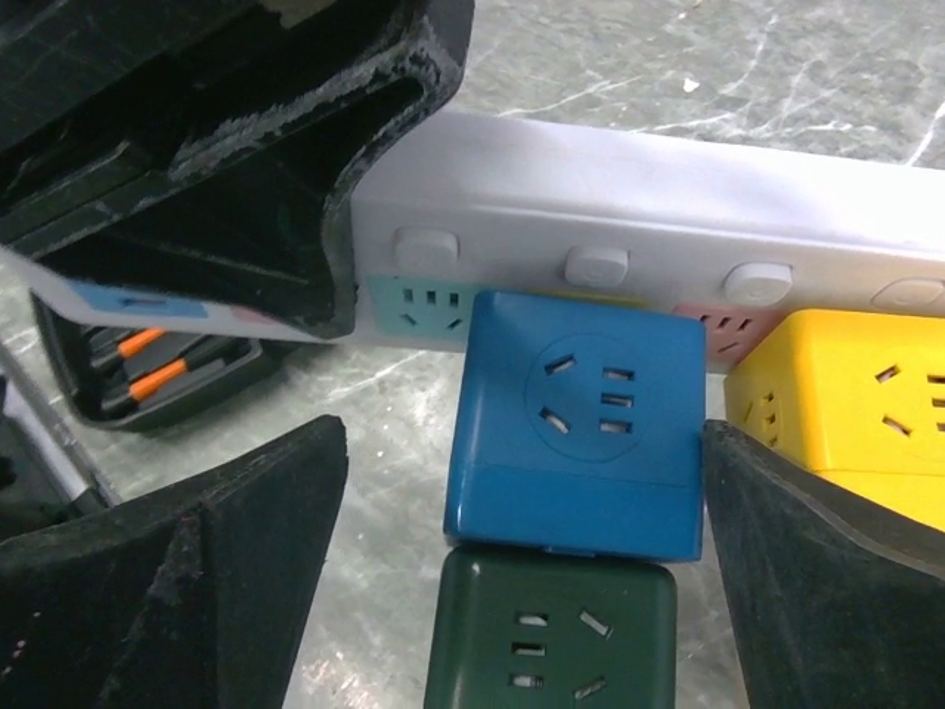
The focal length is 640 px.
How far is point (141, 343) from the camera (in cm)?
36.6
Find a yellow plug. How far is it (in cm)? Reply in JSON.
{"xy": [879, 398], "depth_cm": 15.2}
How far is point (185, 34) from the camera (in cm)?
8.1
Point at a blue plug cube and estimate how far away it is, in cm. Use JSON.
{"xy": [573, 480], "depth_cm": 14.1}
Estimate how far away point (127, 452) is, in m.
0.37
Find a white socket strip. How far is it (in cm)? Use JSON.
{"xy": [521, 206], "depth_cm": 14.1}
